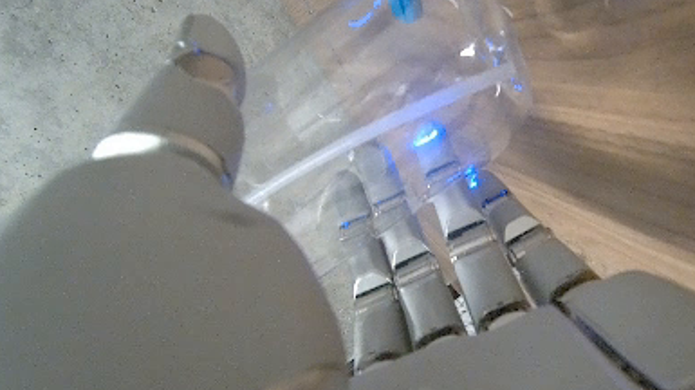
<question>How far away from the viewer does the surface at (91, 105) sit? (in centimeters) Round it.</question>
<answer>About 79 cm from the camera.</answer>
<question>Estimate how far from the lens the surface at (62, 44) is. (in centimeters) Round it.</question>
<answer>76 cm or so.</answer>
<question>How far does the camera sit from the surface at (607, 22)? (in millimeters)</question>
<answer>The depth is 117 mm.</answer>
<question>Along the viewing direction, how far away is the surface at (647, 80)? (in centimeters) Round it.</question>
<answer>I'd estimate 11 cm.</answer>
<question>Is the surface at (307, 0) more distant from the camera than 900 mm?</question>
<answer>No.</answer>
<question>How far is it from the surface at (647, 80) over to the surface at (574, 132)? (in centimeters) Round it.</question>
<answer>~5 cm</answer>
